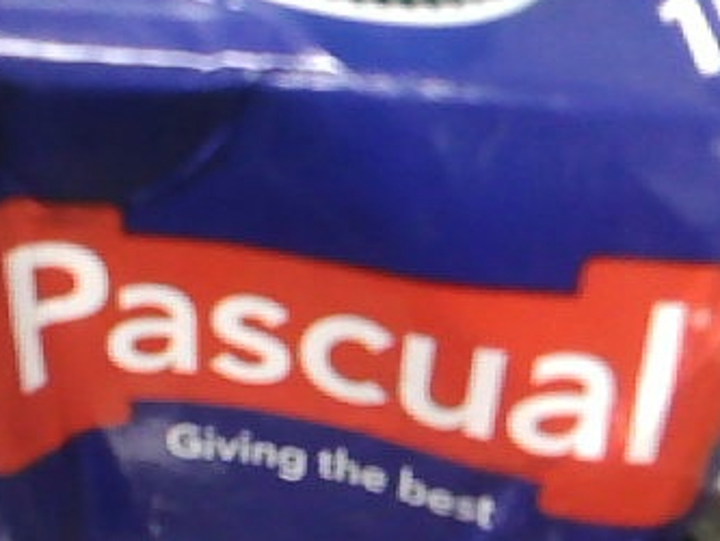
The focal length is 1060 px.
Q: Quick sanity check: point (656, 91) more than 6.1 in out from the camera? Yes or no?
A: No.
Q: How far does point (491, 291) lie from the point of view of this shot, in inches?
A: 2.7
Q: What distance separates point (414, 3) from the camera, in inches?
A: 2.7
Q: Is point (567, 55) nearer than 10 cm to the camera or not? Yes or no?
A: Yes.
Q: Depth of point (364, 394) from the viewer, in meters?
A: 0.072
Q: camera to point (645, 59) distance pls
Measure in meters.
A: 0.069
